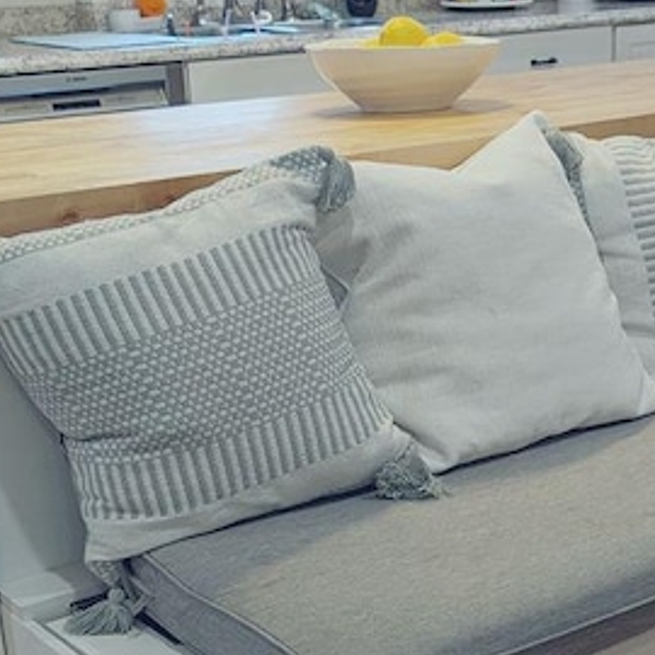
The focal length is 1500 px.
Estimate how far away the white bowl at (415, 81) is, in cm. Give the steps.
Endpoints: (311, 58), (497, 54)
Actual size ≈ 28.6 cm
Size in the image = √((497 − 311)² + (58 − 54)²) = 186 px
Distance = focal length × actual size / size in the image = 1500 × 28.6 / 186 = 230.6 cm
